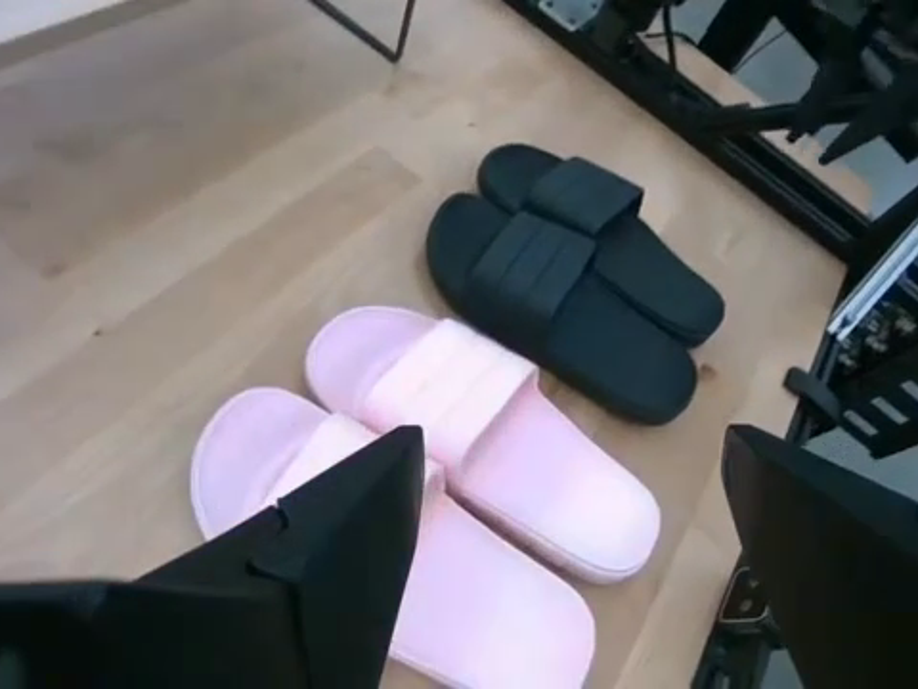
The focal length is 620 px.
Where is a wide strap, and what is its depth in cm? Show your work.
Location: (454, 379)
Edge pixels: (404, 355), (487, 425)
Span in pixels = sqrt((487 - 404)**2 + (425 - 355)**2) = 109 px
True span ~ 6.9 cm
Depth = focal length * true span / span in pixels = 620 * 6.9 / 109 = 39.2 cm
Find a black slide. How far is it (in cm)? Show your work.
Location: (544, 184)
Edge pixels: (501, 147), (724, 312)
Span in pixels = sqrt((724 - 501)**2 + (312 - 147)**2) = 277 px
True span ~ 23.7 cm
Depth = focal length * true span / span in pixels = 620 * 23.7 / 277 = 53.0 cm
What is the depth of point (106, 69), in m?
0.46
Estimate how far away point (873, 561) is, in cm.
6.9
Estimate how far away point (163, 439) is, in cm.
35.4
